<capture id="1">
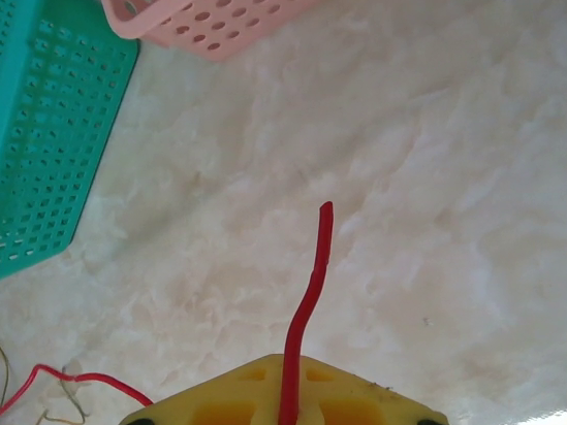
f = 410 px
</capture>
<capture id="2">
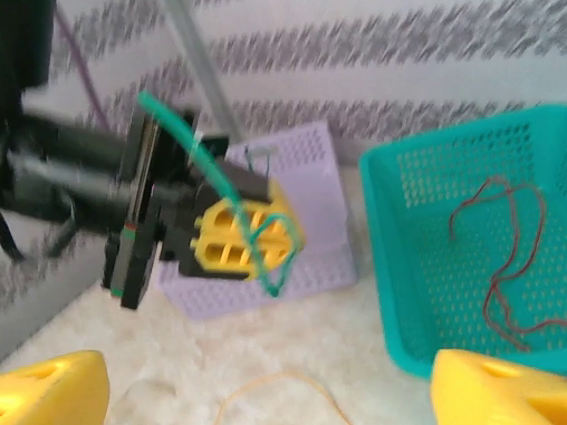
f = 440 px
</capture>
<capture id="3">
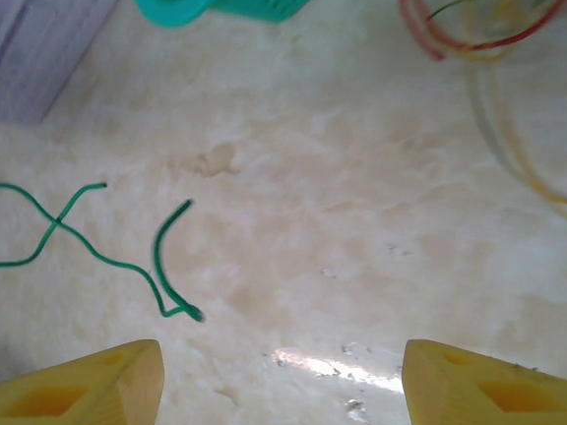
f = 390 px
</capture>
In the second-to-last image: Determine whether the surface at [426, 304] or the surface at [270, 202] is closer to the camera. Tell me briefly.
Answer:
the surface at [270, 202]
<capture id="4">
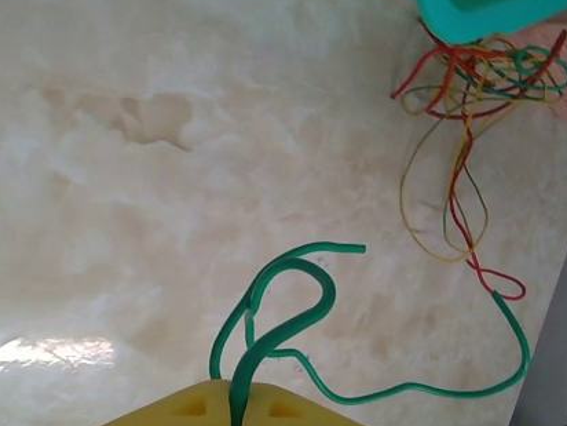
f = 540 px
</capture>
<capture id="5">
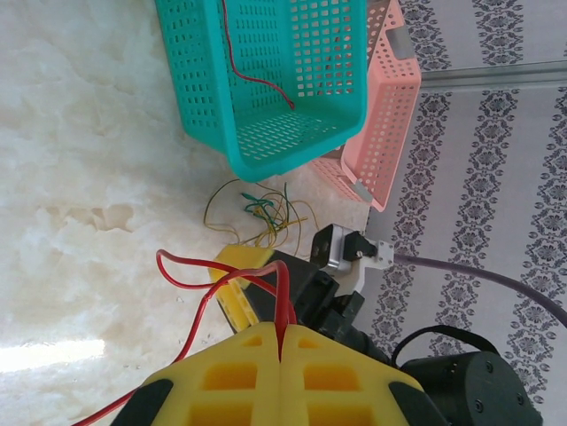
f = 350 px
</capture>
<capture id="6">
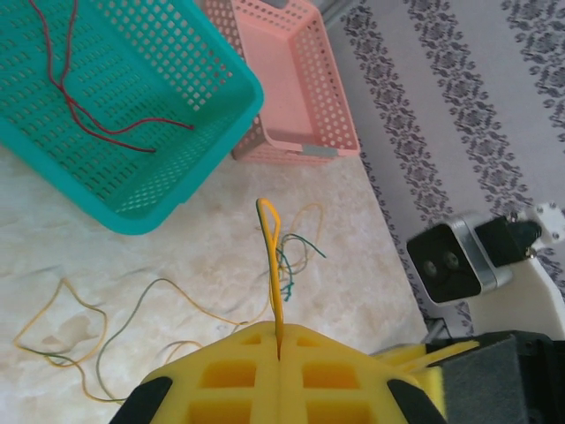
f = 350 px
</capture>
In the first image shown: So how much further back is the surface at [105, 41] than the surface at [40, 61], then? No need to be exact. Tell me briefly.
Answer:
4 centimetres more distance.
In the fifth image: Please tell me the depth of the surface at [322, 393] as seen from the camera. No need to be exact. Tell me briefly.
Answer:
Somewhere near 6 centimetres.
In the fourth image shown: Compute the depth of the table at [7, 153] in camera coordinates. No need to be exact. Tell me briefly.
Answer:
Estimated at 21 centimetres.
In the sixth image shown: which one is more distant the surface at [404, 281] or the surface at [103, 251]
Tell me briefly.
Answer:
Probably the surface at [404, 281].
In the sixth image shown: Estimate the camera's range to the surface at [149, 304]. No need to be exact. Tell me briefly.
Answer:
Somewhere near 37 centimetres.
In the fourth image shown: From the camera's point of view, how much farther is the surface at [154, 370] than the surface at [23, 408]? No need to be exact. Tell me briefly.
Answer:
5 centimetres behind.
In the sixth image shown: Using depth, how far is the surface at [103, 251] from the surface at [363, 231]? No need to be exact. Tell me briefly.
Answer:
Around 46 centimetres, point to point.
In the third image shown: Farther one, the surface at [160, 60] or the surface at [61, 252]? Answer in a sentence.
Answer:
I think the surface at [61, 252].
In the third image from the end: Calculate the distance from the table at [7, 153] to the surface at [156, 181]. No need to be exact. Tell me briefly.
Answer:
About 7 centimetres apart.
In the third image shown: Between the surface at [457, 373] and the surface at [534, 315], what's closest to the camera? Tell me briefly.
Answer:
Going with the surface at [457, 373].
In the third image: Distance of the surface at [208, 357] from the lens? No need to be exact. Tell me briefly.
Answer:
Estimated at 32 centimetres.
